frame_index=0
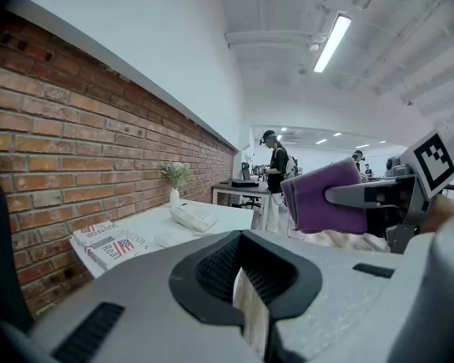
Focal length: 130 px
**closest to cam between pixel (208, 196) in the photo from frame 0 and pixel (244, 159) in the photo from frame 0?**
pixel (208, 196) in the photo from frame 0

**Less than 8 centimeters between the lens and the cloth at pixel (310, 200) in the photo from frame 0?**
nope

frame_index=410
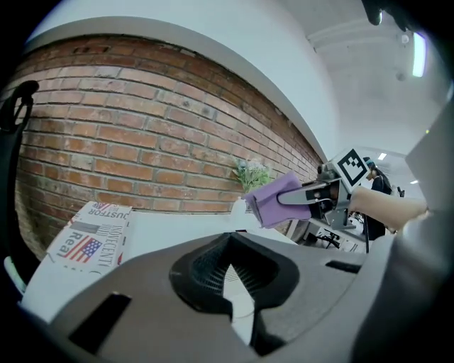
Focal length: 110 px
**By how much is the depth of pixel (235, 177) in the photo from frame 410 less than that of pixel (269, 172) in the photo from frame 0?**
110.6 centimeters

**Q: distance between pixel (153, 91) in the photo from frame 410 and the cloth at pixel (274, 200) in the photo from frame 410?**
about 53.3 centimeters

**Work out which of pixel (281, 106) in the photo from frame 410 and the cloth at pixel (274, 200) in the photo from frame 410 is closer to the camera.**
the cloth at pixel (274, 200) in the photo from frame 410

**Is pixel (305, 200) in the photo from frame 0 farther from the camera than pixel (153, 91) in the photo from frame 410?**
nope

